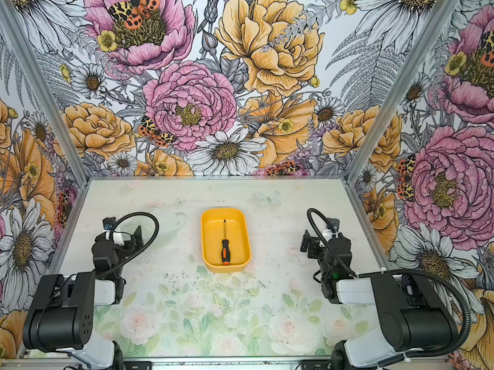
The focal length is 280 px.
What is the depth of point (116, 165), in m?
1.226
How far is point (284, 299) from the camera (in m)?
0.896
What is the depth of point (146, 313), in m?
0.871
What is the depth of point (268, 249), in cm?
103.0
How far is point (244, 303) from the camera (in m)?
0.887
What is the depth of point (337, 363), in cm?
67.4
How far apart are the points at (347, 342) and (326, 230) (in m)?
0.298
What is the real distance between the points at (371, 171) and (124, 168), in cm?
103.9
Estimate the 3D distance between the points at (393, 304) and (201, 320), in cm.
53.8
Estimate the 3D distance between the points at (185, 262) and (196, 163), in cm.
45.4
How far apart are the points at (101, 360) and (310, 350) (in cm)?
56.6
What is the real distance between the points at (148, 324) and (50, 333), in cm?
43.0
